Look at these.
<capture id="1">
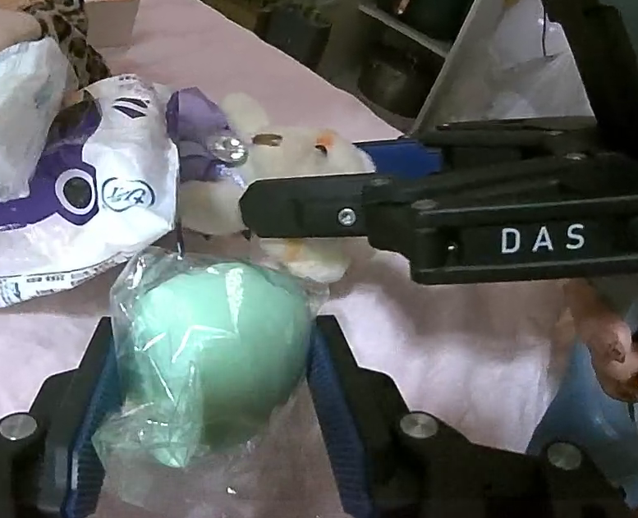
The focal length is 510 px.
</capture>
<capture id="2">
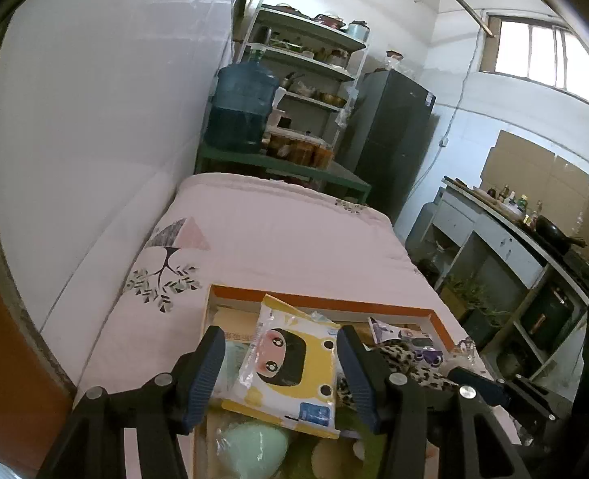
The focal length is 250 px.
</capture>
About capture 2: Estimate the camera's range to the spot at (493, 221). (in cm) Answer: Approximately 99.0 cm.
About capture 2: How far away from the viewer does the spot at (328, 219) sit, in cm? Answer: Roughly 53.9 cm from the viewpoint.
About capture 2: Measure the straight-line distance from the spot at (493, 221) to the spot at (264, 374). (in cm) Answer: Just about 137.5 cm.
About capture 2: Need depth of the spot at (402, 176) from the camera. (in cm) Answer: I'd estimate 222.9 cm.
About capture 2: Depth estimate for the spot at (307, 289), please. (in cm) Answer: Roughly 31.7 cm.
